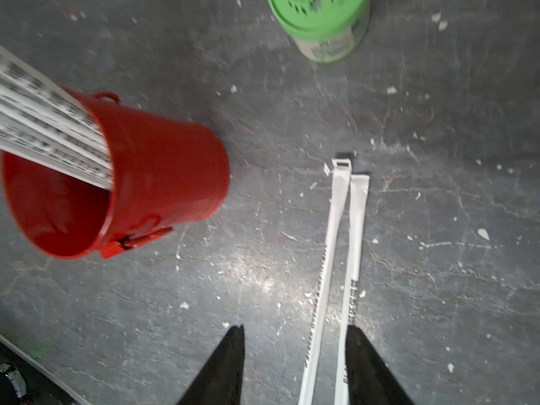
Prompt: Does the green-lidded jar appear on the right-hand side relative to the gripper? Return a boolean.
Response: True

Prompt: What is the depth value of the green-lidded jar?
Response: It's about 153 mm away.

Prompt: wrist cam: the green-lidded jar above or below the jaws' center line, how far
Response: Approximately 118 mm up.

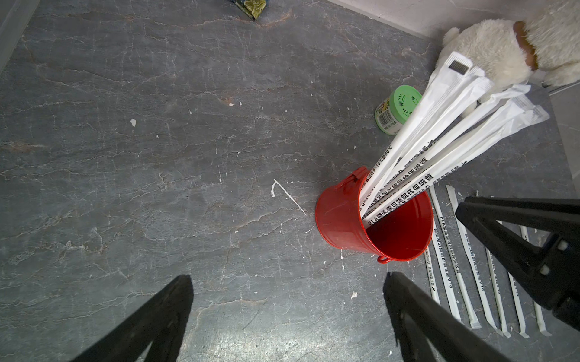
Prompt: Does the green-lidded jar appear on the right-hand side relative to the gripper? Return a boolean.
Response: True

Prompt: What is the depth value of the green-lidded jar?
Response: It's about 334 mm away.

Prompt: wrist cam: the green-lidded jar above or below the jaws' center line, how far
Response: Approximately 22 mm up.

